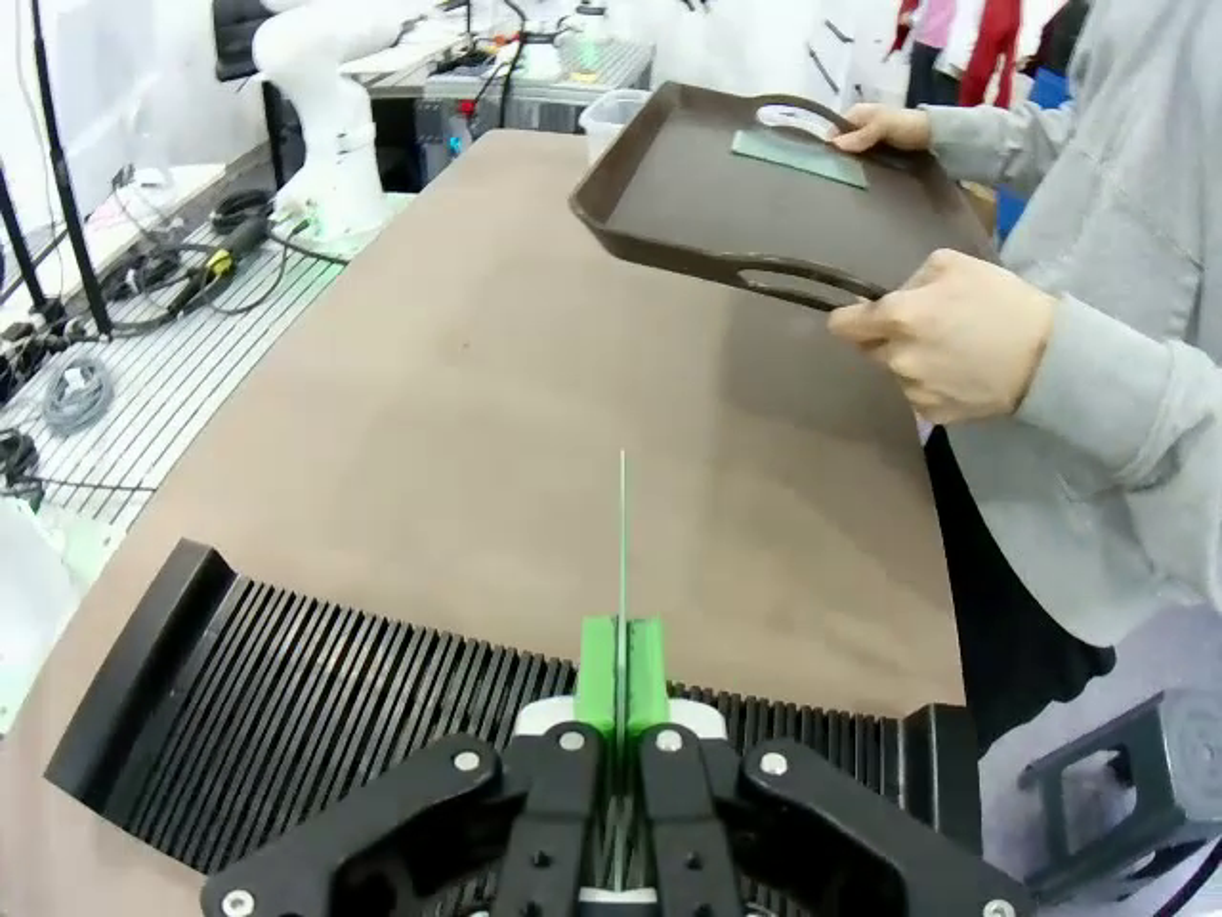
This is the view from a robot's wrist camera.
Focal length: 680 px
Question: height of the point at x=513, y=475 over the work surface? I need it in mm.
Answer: roughly 0 mm

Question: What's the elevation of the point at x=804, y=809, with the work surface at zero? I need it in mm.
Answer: roughly 264 mm

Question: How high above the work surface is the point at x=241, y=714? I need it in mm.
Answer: roughly 23 mm

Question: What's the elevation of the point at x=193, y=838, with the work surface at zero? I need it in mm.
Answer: roughly 23 mm

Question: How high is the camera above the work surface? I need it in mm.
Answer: roughly 356 mm

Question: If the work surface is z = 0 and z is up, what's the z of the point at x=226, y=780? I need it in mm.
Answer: roughly 22 mm

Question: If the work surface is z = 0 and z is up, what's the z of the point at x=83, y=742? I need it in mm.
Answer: roughly 50 mm

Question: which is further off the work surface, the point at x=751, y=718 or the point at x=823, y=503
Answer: the point at x=751, y=718

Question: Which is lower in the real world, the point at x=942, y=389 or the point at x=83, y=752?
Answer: the point at x=83, y=752

